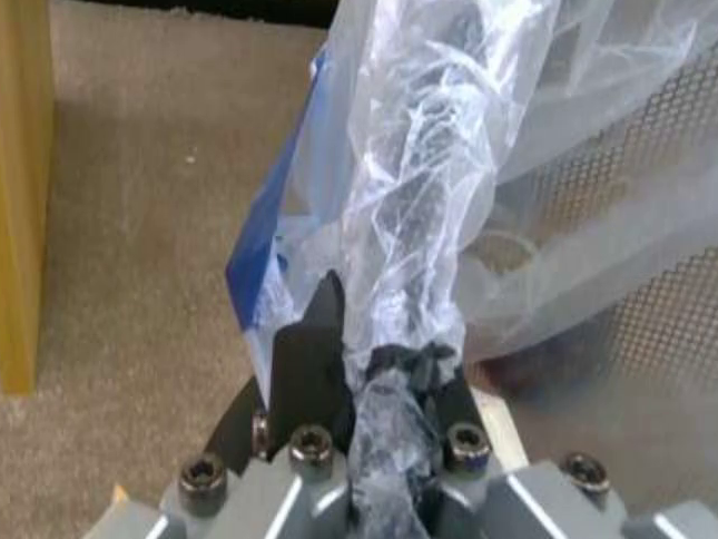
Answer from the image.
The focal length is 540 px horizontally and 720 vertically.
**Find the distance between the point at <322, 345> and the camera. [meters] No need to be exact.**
0.13 m.

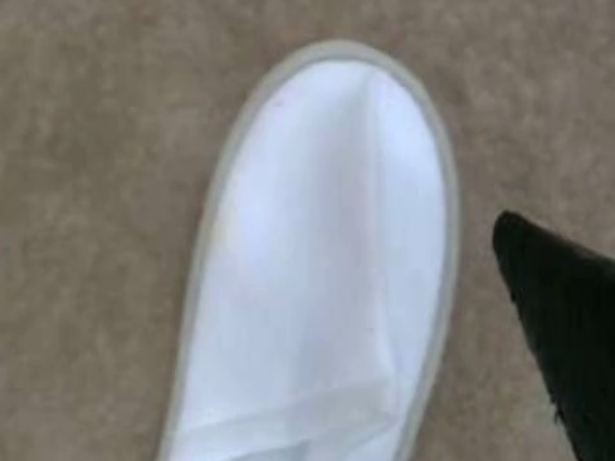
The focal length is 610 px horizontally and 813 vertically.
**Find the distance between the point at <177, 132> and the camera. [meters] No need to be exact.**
0.29 m.

